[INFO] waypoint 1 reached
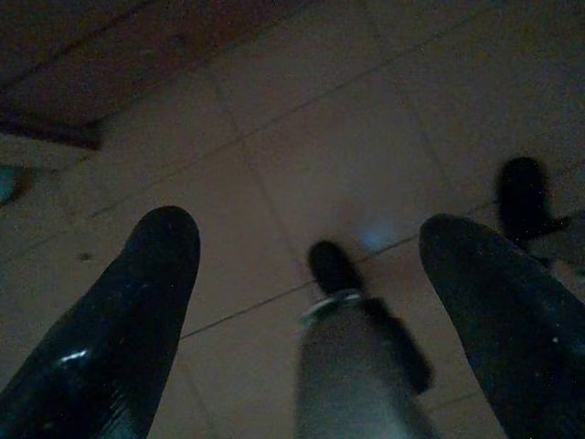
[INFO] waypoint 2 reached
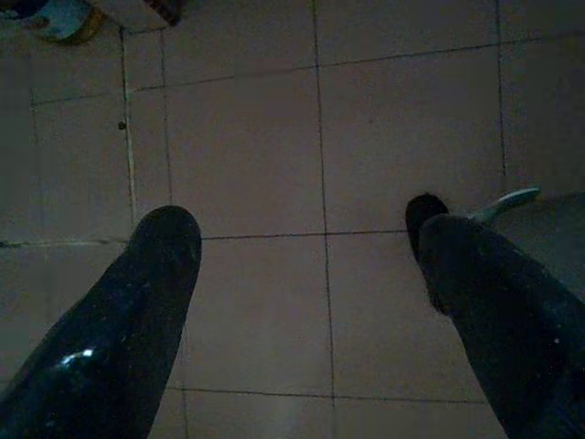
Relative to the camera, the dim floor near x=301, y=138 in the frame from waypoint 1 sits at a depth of 25.4 inches.
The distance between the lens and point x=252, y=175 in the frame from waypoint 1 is 26.0 inches.
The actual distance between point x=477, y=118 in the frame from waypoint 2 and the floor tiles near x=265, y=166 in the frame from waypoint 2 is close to 13.8 inches.
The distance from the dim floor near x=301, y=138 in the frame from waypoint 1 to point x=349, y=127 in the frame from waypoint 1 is 3.2 inches.
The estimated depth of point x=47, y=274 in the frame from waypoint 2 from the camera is 29.0 inches.
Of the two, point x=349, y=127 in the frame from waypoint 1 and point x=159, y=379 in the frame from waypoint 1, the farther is point x=349, y=127 in the frame from waypoint 1.
